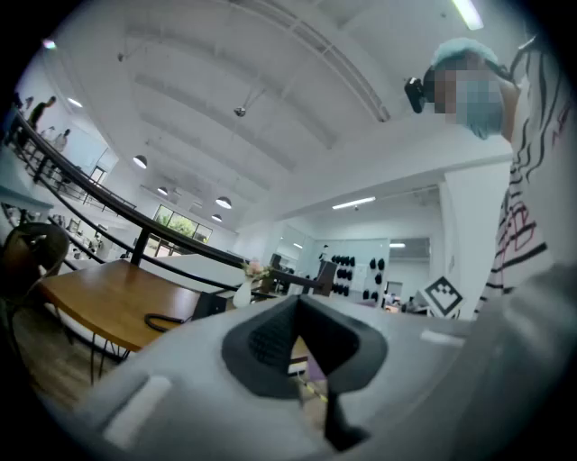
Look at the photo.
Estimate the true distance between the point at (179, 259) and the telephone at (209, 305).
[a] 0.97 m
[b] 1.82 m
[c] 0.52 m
[b] 1.82 m
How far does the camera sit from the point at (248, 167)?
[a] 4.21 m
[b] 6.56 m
[a] 4.21 m
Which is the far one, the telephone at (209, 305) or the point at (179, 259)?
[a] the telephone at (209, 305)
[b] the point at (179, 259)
[b] the point at (179, 259)
